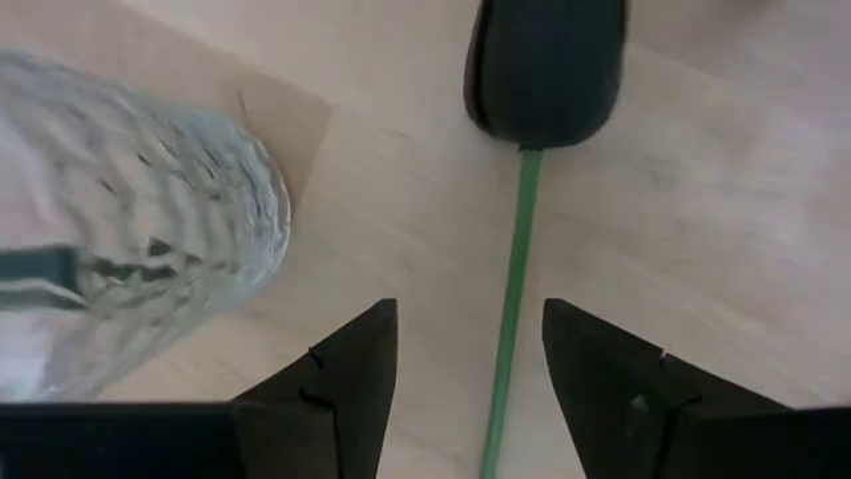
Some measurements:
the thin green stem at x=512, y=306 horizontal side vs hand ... Right
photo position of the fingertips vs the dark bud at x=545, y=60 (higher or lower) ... Lower
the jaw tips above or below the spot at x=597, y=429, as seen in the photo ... Above
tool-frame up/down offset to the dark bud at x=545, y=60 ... Up by 6.0cm
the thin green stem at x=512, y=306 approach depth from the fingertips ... 1.3cm
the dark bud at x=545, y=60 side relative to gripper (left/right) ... Right
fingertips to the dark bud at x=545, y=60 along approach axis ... 1.0cm
